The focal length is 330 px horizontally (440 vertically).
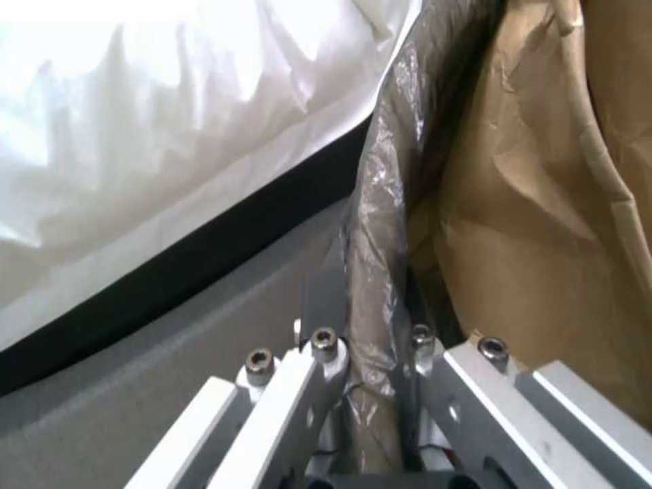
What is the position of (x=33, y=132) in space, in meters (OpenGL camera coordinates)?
(-0.229, 0.069, -0.258)

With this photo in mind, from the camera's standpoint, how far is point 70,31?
25.9cm

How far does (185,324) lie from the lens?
45.3cm

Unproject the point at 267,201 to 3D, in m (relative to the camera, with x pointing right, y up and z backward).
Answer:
(-0.077, 0.049, -0.451)

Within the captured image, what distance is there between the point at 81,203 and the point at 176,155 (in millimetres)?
87

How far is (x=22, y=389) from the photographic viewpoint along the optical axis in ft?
1.230

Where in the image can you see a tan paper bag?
(544,237)

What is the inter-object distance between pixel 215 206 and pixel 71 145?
144 mm

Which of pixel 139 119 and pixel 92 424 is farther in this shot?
pixel 92 424

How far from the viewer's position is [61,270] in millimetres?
312

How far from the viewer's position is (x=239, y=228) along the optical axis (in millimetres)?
448

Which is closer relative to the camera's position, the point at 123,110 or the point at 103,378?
the point at 123,110

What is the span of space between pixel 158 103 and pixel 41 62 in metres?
0.082

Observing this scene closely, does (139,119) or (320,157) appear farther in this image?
(320,157)

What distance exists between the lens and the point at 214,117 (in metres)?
0.335

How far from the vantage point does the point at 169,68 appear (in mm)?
299

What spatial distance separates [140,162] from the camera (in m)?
0.310

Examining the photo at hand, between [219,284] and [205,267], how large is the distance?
0.042 meters
